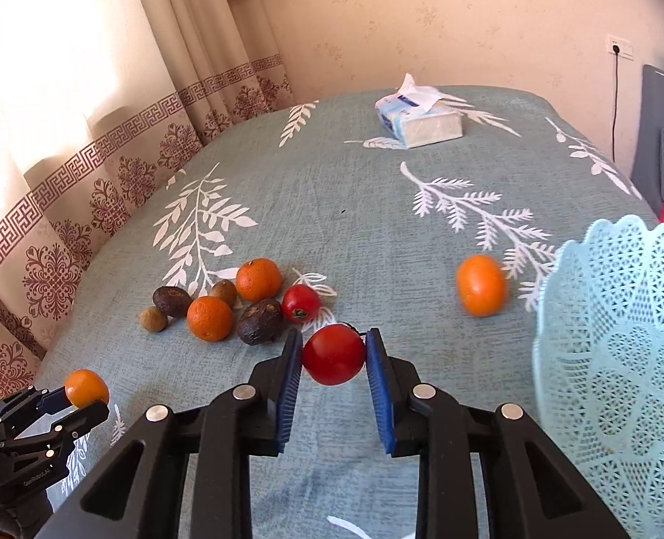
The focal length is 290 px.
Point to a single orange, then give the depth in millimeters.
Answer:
(481, 285), 167 millimeters

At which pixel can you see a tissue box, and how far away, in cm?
[418,118], 33.5 cm

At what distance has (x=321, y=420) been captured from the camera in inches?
6.36

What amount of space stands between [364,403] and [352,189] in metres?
0.24

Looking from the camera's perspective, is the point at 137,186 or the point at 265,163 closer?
the point at 265,163

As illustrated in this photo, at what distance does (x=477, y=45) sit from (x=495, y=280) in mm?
1147

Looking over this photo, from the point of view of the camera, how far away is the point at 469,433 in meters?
0.06

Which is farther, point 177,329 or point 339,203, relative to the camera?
point 339,203

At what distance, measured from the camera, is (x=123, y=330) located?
26.3cm

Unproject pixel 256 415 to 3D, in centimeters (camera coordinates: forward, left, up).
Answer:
(7.2, 2.1, -4.1)

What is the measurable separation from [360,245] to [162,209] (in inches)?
14.56

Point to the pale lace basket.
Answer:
[628, 357]

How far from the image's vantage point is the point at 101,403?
0.497ft

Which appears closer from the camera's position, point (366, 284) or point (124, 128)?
point (366, 284)

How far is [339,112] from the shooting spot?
1.648ft

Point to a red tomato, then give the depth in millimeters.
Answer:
[333,355], 113 millimeters

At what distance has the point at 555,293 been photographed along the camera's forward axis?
0.13 metres

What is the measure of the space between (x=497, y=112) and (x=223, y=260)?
0.49 metres

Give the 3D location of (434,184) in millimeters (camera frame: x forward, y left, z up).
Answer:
(295, -112, 93)

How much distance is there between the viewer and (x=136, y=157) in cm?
53.9

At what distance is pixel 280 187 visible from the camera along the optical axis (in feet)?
1.23
